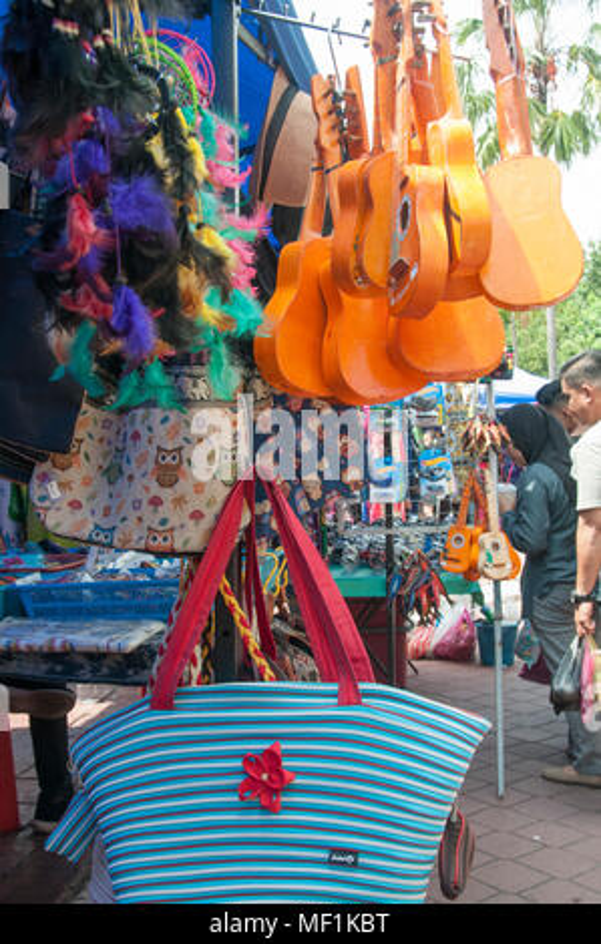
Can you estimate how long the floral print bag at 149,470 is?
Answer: 35 centimeters.
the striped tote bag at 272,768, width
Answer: That'd be about 52 centimeters.
